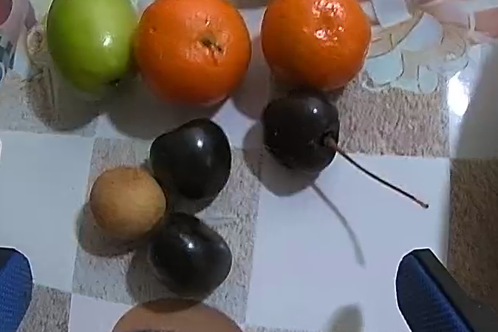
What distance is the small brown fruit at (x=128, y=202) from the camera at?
142 millimetres

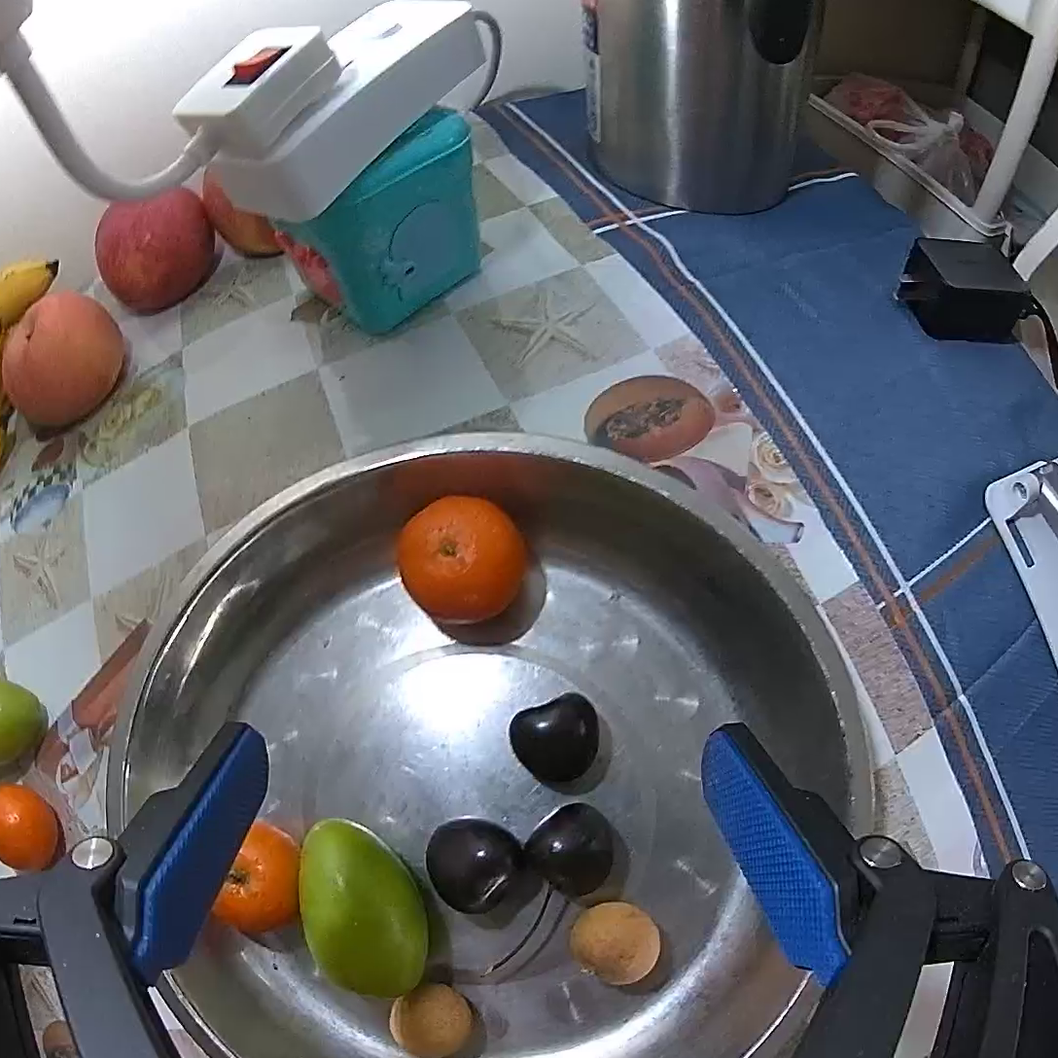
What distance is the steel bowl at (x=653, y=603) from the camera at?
190 millimetres

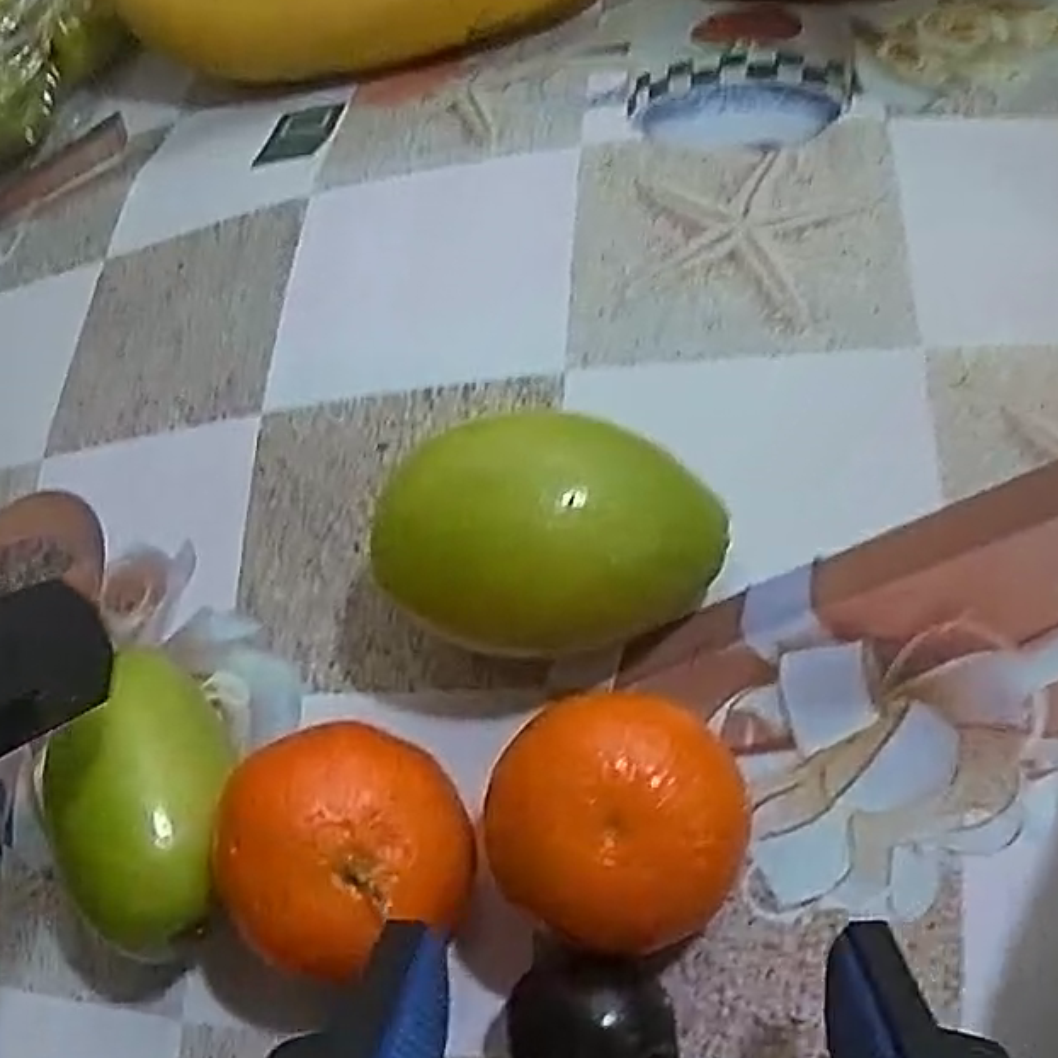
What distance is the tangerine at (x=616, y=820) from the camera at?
132 millimetres

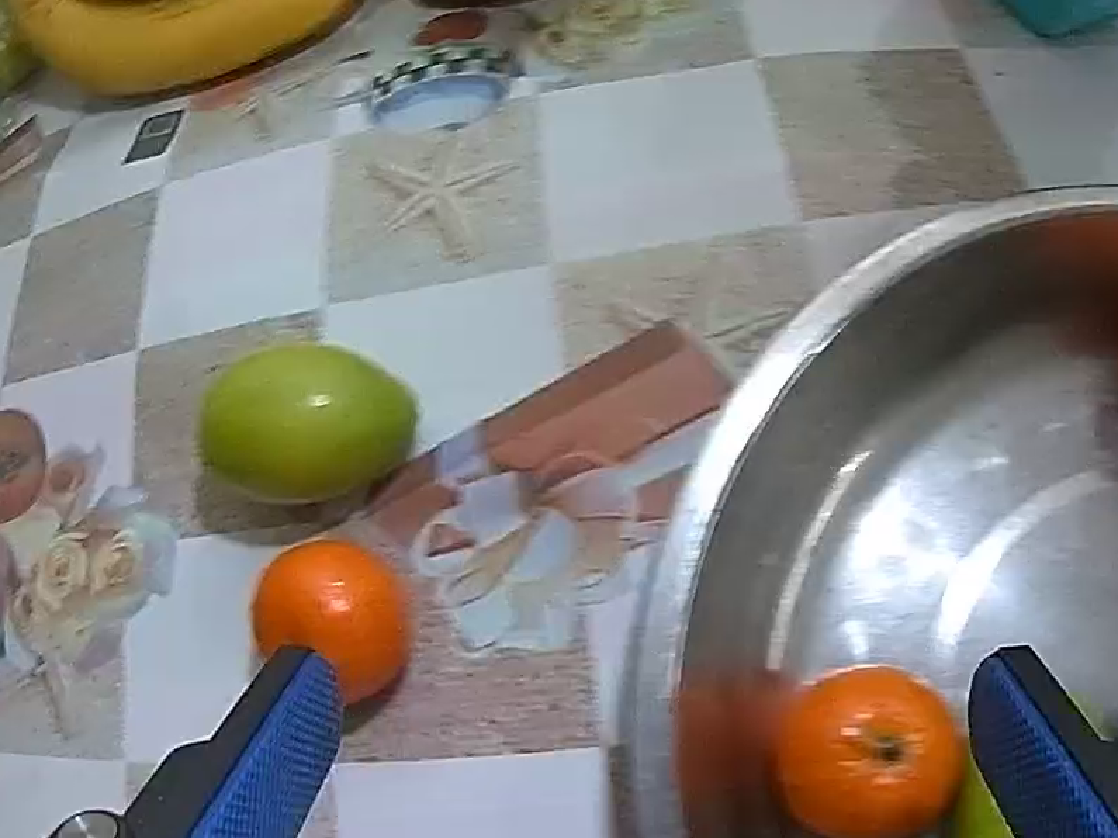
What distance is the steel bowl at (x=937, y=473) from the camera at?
193 millimetres

